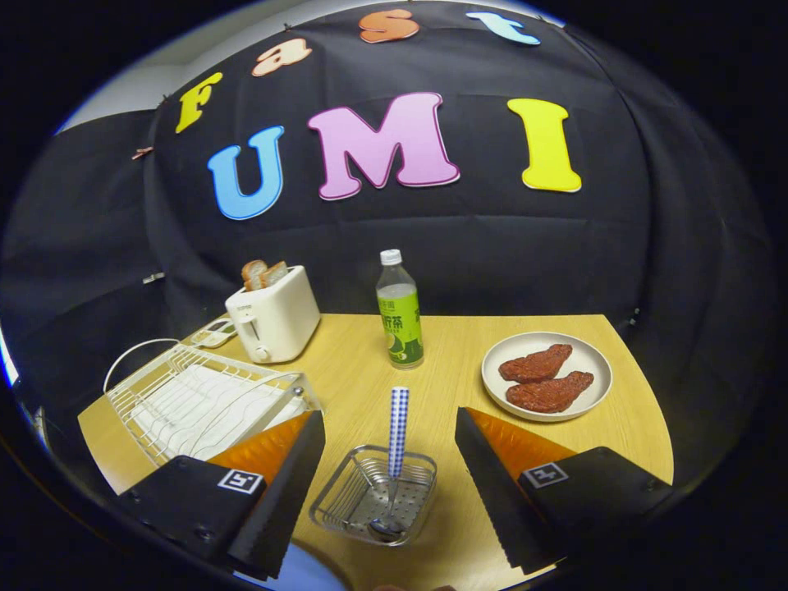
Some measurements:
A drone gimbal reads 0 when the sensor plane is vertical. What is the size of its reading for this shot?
24 deg
